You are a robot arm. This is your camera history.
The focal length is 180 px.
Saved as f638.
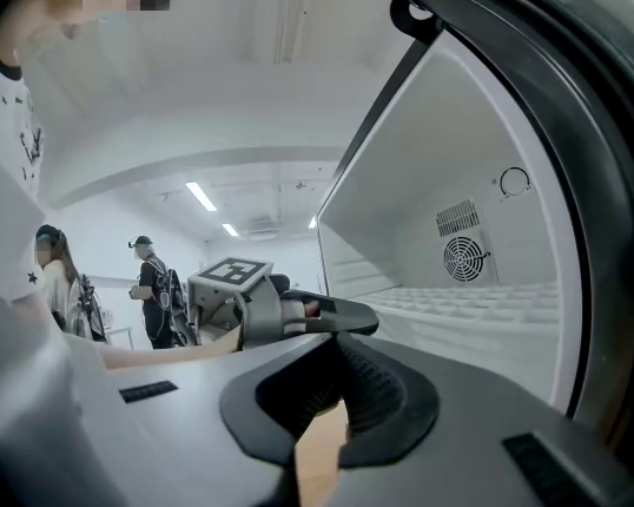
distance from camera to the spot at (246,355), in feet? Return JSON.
{"value_ft": 0.3}
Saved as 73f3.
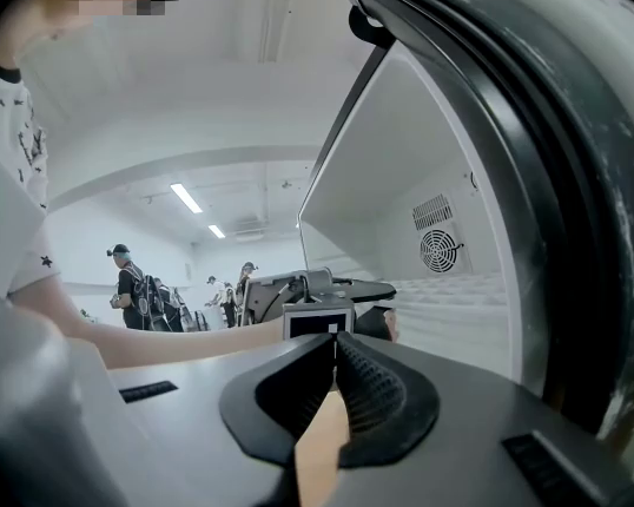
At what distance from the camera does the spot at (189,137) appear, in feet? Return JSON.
{"value_ft": 3.7}
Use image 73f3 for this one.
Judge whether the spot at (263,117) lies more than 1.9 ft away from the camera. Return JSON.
{"value": true}
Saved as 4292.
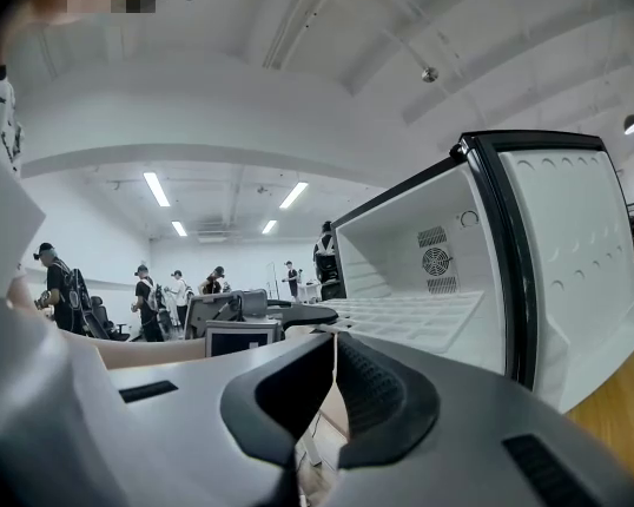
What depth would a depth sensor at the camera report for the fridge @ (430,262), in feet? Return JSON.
{"value_ft": 1.5}
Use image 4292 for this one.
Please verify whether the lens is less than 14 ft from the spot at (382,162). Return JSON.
{"value": true}
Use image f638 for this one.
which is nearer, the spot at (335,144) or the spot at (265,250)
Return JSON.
{"value": "spot at (335,144)"}
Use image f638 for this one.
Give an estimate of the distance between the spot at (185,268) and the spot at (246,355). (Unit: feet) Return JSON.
{"value_ft": 16.9}
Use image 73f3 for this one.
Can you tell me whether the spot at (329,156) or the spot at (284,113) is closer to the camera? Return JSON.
{"value": "spot at (329,156)"}
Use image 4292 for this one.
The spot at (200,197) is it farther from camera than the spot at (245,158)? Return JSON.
{"value": true}
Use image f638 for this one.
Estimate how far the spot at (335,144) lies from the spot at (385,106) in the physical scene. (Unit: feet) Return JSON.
{"value_ft": 5.0}
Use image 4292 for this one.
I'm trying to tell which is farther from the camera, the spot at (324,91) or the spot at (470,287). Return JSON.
{"value": "spot at (324,91)"}
